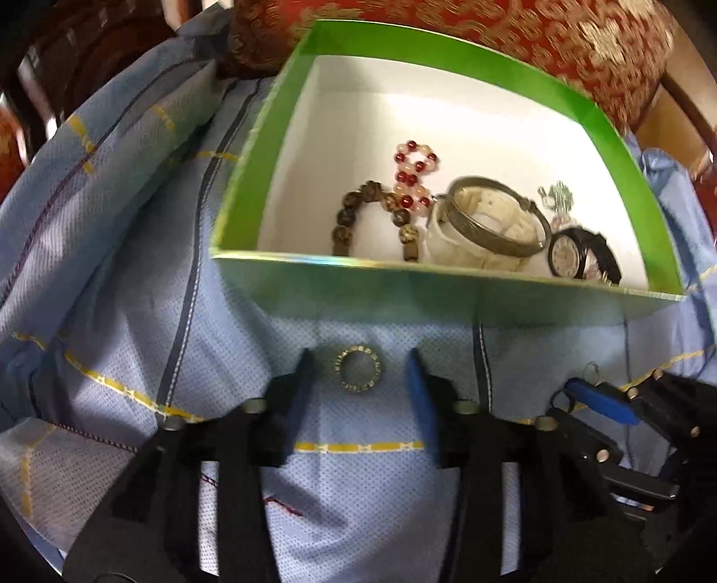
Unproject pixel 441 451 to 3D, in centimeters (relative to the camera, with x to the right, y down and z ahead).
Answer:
(2.3, 4.6, 6.3)

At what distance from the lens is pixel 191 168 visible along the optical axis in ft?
0.49

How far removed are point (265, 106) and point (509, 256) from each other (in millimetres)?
126

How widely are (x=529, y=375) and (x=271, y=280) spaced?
0.15m

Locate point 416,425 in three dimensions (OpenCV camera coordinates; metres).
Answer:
(0.029, 0.070, 0.122)

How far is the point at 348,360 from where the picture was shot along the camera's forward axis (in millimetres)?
131

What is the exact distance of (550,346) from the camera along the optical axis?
143 mm

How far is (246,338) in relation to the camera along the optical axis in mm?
128

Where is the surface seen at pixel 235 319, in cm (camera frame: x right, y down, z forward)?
(-6.2, 1.7, 13.0)

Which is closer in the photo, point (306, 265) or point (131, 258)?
point (306, 265)

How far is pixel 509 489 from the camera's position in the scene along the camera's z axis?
0.356 ft

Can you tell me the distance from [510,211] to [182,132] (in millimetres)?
212

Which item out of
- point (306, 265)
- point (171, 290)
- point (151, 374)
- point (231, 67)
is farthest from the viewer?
point (231, 67)

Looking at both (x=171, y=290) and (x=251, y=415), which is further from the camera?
(x=171, y=290)

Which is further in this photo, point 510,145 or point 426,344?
point 510,145

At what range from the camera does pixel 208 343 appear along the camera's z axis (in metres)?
0.12

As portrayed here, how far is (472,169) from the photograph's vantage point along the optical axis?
0.18 m

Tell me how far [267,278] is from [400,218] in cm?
9.7

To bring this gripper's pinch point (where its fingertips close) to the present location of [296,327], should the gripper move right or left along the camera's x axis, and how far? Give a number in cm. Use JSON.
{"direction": "left", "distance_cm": 3.0}

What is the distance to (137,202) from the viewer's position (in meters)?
0.12

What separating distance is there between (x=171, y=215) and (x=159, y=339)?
78 mm

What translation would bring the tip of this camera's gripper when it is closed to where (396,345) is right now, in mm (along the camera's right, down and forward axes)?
(20, -5, 6)

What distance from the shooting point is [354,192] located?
15.7cm

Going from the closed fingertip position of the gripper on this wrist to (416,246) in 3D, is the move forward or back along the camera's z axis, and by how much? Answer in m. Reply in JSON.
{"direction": "forward", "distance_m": 0.019}

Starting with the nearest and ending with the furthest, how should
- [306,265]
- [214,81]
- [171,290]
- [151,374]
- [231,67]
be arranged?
[306,265], [151,374], [171,290], [214,81], [231,67]

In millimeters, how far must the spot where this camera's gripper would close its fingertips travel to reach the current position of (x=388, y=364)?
16

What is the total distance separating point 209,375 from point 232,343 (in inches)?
0.83
